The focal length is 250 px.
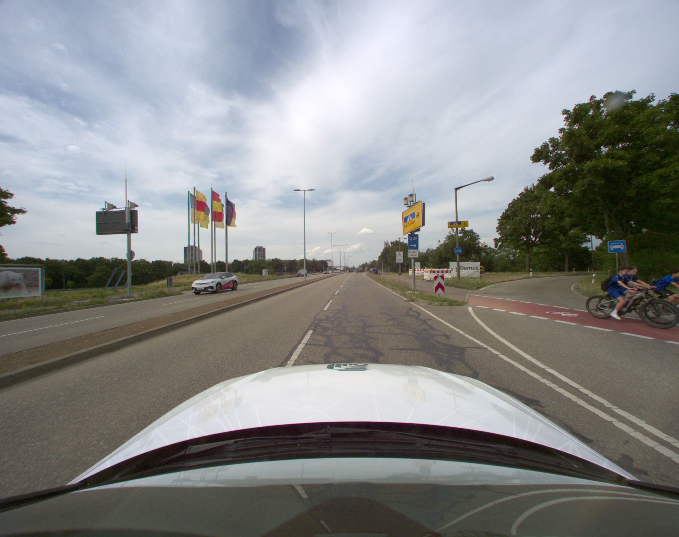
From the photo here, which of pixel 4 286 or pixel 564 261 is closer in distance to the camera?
pixel 4 286

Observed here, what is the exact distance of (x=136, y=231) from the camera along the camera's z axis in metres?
16.5

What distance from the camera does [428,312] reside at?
8.51 m

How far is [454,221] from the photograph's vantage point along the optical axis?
19572 mm

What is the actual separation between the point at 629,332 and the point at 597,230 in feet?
57.5

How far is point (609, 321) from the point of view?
7.56 metres

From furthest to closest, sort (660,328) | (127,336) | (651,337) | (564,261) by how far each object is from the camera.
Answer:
(564,261) > (660,328) > (651,337) > (127,336)

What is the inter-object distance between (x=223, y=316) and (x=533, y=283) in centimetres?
2834

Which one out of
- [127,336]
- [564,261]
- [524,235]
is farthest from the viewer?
[564,261]

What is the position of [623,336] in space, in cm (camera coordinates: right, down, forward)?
(642, 157, 584)

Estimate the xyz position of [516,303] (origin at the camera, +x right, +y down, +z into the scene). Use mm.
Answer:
(7381, 1552, 10888)

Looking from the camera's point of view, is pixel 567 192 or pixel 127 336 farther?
pixel 567 192

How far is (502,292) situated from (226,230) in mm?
56891

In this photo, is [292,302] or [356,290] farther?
[356,290]

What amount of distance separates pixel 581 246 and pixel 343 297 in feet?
227

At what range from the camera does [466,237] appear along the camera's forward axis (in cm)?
5441

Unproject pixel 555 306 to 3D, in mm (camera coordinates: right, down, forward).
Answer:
(8565, 1582, 10302)

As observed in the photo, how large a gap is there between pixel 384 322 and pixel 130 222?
1813 cm

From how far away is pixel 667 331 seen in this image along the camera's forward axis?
644 cm

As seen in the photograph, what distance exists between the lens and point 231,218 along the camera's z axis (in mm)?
58200

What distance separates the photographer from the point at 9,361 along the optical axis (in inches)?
156

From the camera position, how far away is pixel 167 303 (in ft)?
43.1

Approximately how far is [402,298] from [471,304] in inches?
122
